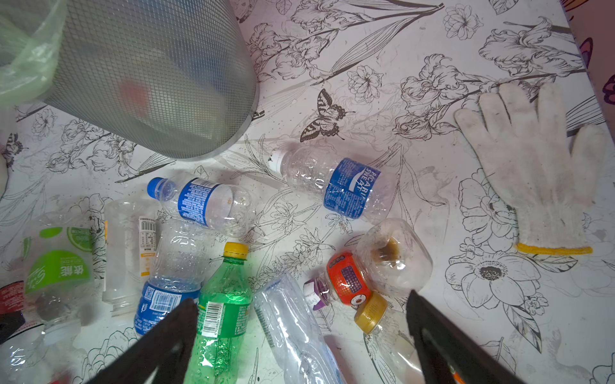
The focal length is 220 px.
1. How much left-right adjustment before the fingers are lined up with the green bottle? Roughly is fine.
88 mm to the left to line up with the green bottle.
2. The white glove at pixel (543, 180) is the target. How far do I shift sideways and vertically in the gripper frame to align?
Aligning the claw with the white glove at pixel (543, 180) in the tool frame takes 301 mm to the right and 25 mm down.
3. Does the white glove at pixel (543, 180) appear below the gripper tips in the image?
No.
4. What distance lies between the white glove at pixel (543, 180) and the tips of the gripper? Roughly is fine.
Estimated at 354 mm.
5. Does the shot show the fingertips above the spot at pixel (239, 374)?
Yes.
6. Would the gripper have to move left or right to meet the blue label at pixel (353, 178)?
Right.
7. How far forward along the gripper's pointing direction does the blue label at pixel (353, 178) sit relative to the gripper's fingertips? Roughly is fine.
About 163 mm.
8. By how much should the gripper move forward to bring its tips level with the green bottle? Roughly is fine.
Still 102 mm.
